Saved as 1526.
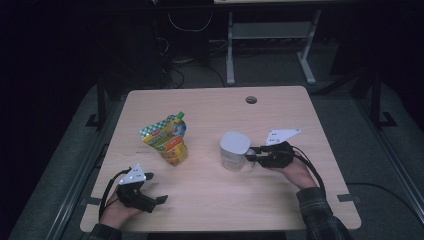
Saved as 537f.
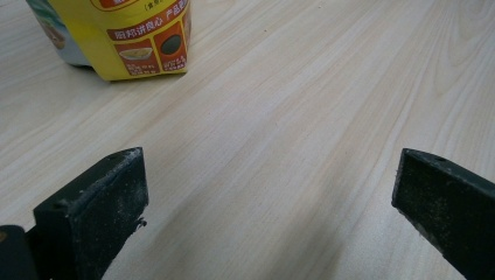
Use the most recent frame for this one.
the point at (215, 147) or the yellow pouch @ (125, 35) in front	The yellow pouch @ (125, 35)
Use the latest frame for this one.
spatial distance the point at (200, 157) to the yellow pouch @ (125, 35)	6.6 cm
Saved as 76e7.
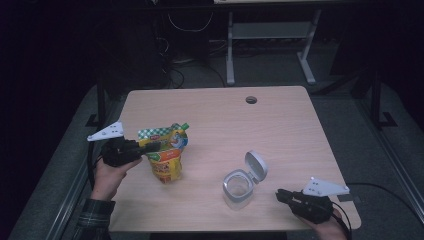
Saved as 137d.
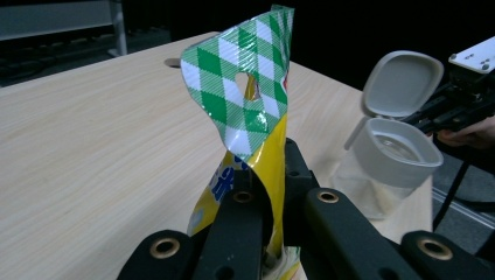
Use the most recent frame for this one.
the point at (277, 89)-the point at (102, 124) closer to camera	The point at (277, 89)
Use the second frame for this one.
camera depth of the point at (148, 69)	13.8 cm
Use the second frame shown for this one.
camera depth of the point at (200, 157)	13.0 cm
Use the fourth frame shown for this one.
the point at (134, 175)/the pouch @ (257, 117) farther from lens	The point at (134, 175)
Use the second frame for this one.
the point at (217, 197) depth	12.0 cm
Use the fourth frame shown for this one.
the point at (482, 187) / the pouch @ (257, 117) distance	200.7 cm
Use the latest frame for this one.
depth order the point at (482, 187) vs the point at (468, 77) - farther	The point at (482, 187)
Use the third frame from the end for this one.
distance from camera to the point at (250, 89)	15.8 cm
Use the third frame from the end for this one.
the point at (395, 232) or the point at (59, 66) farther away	The point at (59, 66)
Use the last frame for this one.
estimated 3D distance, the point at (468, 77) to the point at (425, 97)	10.8 cm
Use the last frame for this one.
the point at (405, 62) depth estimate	27.4 cm
